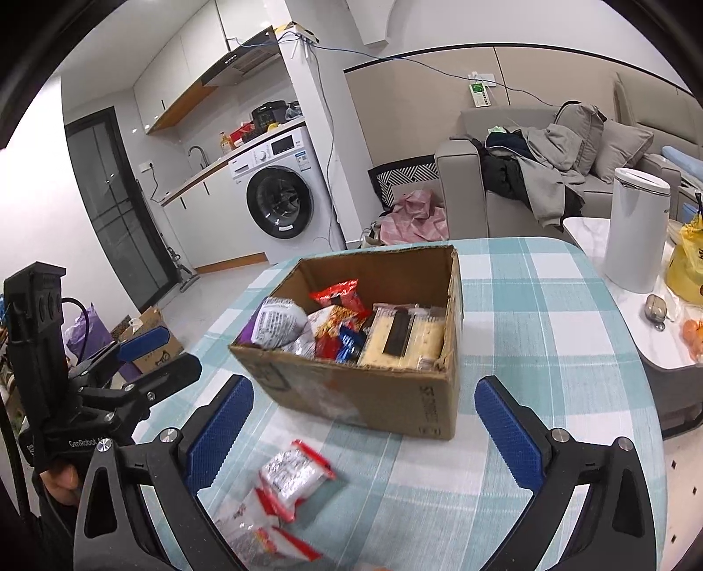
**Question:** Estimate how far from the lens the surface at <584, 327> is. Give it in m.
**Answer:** Around 0.268m.

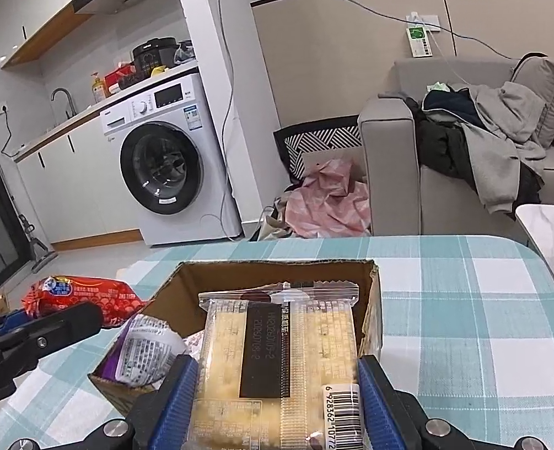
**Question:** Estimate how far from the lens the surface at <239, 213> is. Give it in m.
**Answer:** Around 1.917m.

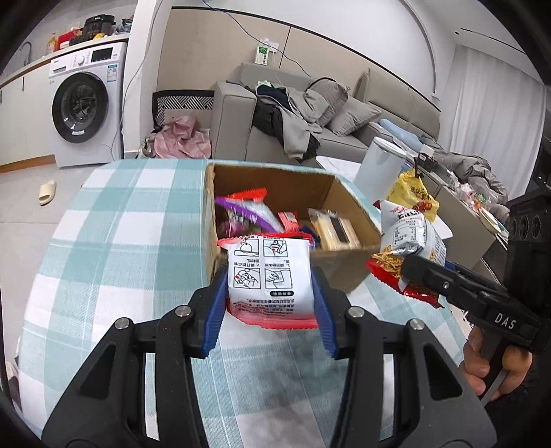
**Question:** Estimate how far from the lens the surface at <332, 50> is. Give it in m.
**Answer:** Around 1.948m.

